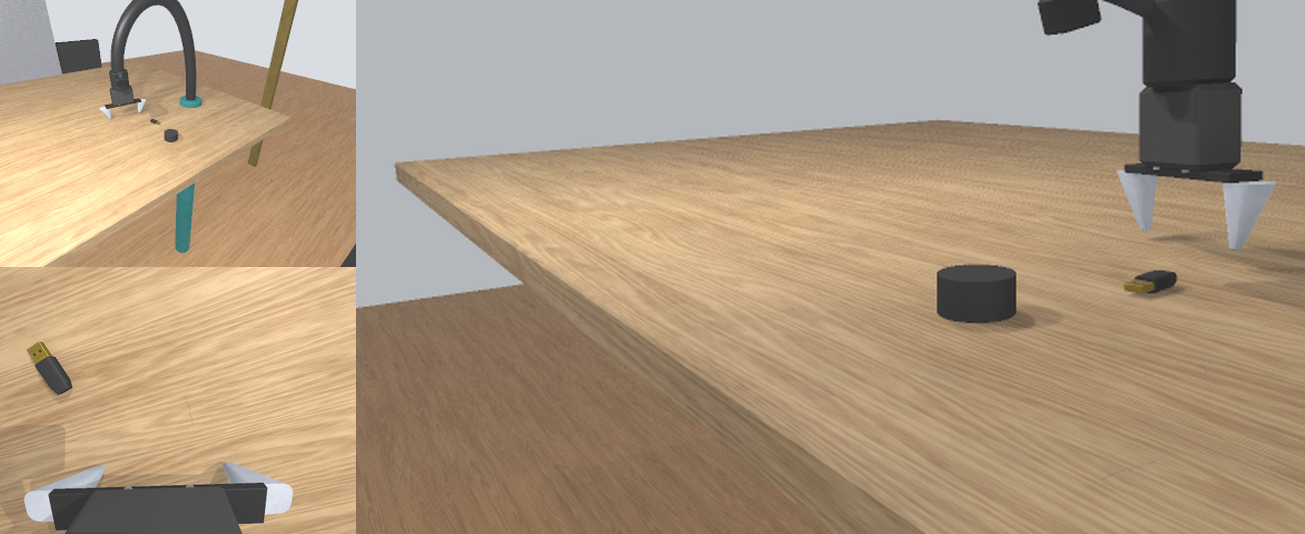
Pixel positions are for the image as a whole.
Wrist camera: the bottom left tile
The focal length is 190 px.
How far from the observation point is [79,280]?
5.48 inches

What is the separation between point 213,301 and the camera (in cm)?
13.8

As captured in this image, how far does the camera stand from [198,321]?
0.140 metres

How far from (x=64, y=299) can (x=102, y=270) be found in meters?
0.034

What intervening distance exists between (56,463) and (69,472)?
0.014 meters

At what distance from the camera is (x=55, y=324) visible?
14.5 cm

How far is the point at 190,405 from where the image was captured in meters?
0.150

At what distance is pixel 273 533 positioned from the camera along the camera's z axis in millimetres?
167

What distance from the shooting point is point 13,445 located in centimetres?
16.2

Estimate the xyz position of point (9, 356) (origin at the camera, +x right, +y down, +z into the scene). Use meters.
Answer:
(-0.129, -0.033, 0.150)

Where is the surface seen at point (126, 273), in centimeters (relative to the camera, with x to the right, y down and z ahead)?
(-3.5, -8.6, 13.7)

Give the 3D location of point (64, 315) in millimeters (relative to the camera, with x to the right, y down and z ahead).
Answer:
(-82, -60, 143)

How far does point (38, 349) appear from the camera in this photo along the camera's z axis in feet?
0.462

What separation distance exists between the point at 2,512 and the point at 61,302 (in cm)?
19.9

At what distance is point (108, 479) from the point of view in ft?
0.538
